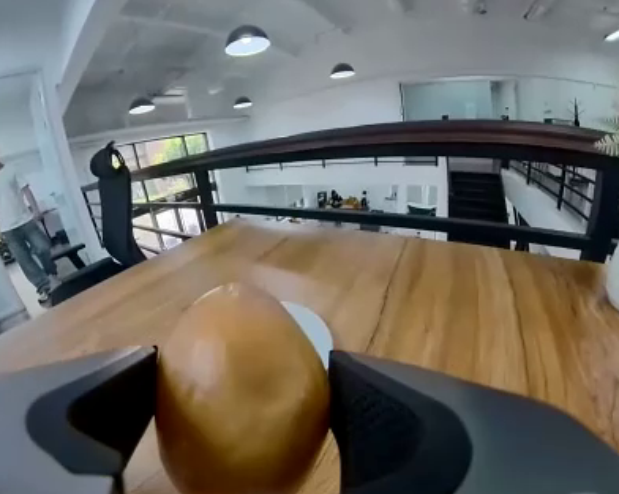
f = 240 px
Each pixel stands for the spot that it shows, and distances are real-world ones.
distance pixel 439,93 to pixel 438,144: 21 feet
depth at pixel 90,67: 9 feet
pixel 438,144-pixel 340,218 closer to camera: pixel 438,144
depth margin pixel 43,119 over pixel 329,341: 3 feet
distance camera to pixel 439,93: 16 feet
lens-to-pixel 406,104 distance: 18 feet
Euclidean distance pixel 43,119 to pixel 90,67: 9 feet
